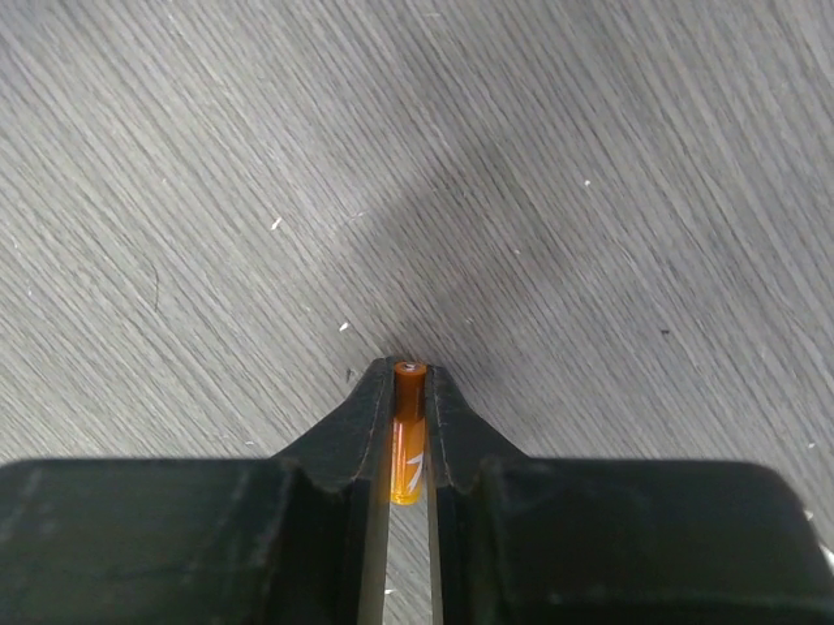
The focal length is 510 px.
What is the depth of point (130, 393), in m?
0.157
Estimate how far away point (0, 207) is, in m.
0.144
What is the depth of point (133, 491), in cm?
3.3
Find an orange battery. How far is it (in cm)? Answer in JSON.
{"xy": [409, 374], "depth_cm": 13.5}
